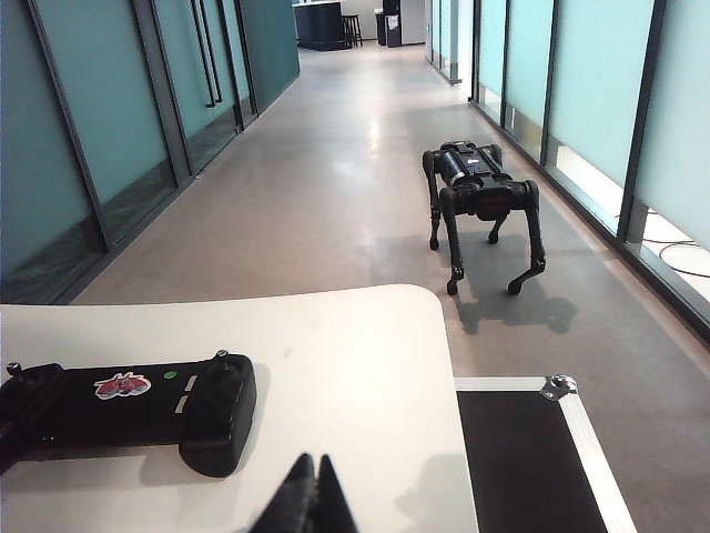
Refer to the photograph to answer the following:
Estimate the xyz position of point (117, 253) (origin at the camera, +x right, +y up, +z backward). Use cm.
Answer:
(-116.1, 5.3, -240.8)

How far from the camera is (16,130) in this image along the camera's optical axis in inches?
70.92

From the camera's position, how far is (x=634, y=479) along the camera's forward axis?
1129 millimetres

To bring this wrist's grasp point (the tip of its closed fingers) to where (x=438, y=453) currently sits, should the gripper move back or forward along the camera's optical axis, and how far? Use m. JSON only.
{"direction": "forward", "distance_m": 0.284}

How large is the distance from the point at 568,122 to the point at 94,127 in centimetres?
228.5

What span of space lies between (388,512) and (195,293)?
5.967 ft

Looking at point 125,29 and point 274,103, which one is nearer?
point 125,29

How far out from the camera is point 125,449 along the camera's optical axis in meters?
0.40

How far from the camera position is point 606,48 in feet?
6.98

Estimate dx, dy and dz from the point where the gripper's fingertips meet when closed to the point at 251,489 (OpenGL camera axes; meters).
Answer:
(-0.070, -0.123, -0.267)

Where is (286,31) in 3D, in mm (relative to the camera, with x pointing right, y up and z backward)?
(-910, 2843, -6180)

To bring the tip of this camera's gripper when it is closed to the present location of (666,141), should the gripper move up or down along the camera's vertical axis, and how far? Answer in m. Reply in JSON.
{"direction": "up", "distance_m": 0.457}

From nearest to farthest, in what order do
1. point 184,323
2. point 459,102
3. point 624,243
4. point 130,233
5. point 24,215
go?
point 184,323 → point 24,215 → point 624,243 → point 130,233 → point 459,102

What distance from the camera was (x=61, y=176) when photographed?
2051 millimetres

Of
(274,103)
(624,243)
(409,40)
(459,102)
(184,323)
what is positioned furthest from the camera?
(409,40)

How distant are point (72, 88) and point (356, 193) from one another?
1484 millimetres

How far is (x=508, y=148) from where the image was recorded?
3.54 m

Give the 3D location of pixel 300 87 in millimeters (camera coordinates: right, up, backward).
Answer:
(-739, 2140, -6091)

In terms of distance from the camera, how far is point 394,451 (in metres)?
0.38

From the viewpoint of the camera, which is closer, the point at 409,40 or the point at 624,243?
the point at 624,243

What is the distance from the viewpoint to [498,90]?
153.36 inches

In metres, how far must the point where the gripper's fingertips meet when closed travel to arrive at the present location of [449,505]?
0.28

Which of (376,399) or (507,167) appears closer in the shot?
(376,399)

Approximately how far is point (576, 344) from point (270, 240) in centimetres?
146.8

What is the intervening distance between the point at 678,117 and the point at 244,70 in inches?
154.91

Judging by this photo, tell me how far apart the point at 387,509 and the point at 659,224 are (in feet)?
6.71

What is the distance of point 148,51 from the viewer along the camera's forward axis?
2.85 meters
